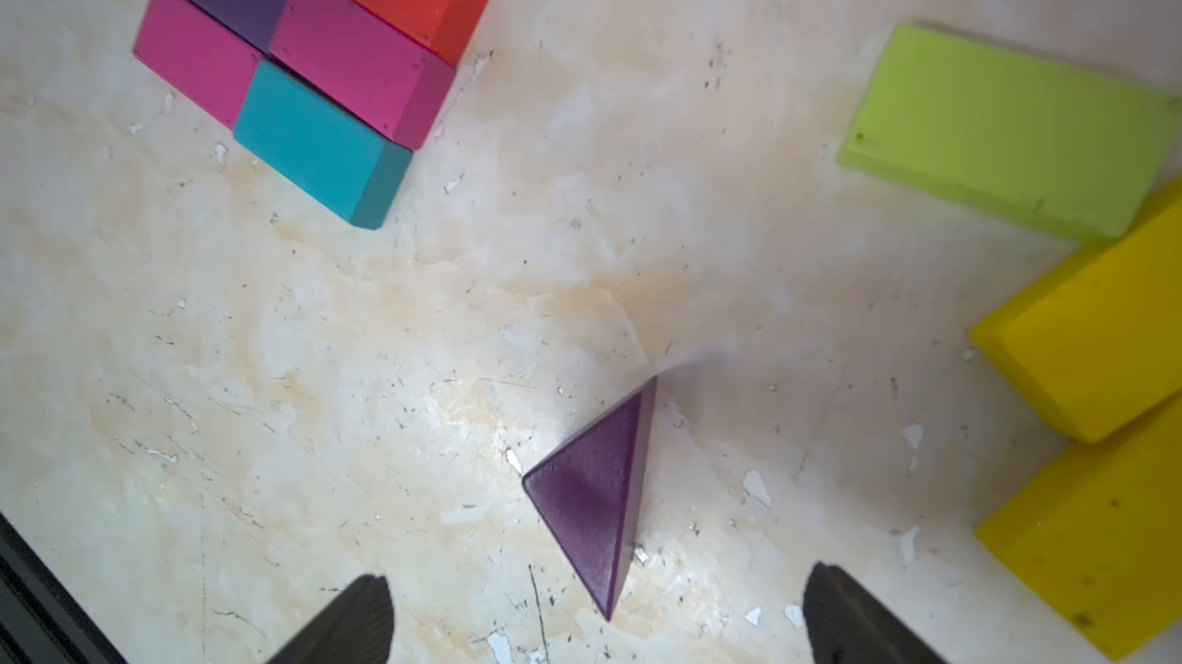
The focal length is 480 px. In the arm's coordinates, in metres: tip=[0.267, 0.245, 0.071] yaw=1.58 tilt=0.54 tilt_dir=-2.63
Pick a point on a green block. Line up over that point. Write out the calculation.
Green block: at (1036, 140)
Spot straight below the gripper: (631, 534)
Offset right in the image ~ 0.090 m
Offset up in the image ~ 0.090 m
Image right, in the arm's axes = (cos(yaw), sin(yaw)) = (cos(1.58), sin(1.58)) = (-0.009, 1.000)
Image up, in the arm's axes = (-sin(yaw), cos(yaw)) = (-1.000, -0.009)
Move = offset right * image right + offset up * image up = 0.090 * (-0.009, 1.000) + 0.090 * (-1.000, -0.009) = (-0.091, 0.089) m
Target = tip + move = (0.267, 0.245) + (-0.091, 0.089) = (0.176, 0.334) m
Distance to move = sqrt((-0.091)**2 + 0.089**2) = 0.127 m
Already lined up (within 0.02 m)? 0.127 >= 0.02, so no
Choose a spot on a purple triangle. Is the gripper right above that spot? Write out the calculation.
Purple triangle: at (581, 487)
Spot straight below the gripper: (631, 534)
Offset right in the image ~ -0.013 m
Offset up in the image ~ 0.010 m
Image right, in the arm's axes = (cos(yaw), sin(yaw)) = (cos(1.58), sin(1.58)) = (-0.009, 1.000)
Image up, in the arm's axes = (-sin(yaw), cos(yaw)) = (-1.000, -0.009)
Move = offset right * image right + offset up * image up = -0.013 * (-0.009, 1.000) + 0.010 * (-1.000, -0.009) = (-0.010, -0.013) m
Target = tip + move = (0.267, 0.245) + (-0.010, -0.013) = (0.257, 0.232) m
Distance to move = sqrt((-0.010)**2 + (-0.013)**2) = 0.016 m
Lined up (within 0.02 m)? 0.016 < 0.02, so yes
